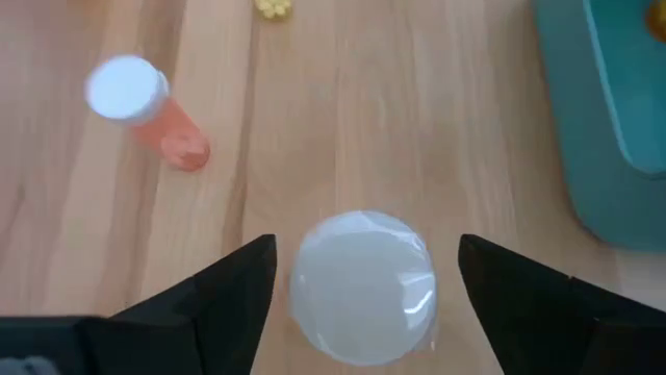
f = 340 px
Distance from the fingertips to the white cap at column 128, row 84: 10.4 cm.
Compared with the fingertips, the teal bin at column 620, row 57 sits off to the side by 15.9 cm to the right.
Depth-wise, along the approach, the teal bin at column 620, row 57 lies in front of the fingers by 11.7 cm.
In the gripper's frame, the teal bin at column 620, row 57 sits relative to its pointing line, up or down, at 5.9 cm up.
